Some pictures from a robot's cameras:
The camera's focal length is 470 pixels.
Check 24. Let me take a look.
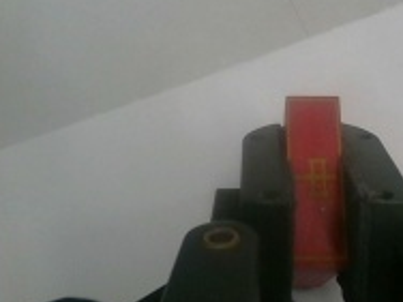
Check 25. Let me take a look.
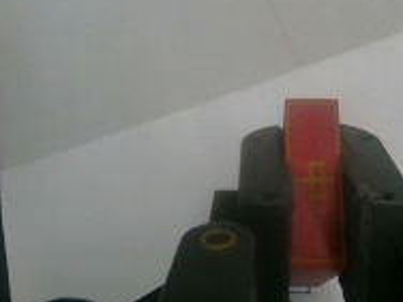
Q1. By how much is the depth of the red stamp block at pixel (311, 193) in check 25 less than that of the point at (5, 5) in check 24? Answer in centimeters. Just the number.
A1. 8.7

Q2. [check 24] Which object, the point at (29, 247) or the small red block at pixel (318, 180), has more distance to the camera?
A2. point at (29, 247)

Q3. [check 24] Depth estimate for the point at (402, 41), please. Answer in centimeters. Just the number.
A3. 13.6

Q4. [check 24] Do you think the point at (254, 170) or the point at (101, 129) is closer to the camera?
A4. point at (254, 170)

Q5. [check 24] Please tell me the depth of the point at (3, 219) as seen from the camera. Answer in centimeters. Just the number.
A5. 14.1

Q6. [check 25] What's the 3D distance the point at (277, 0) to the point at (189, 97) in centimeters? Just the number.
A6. 5.2

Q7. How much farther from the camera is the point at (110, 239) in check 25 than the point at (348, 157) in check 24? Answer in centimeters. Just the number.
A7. 5.8

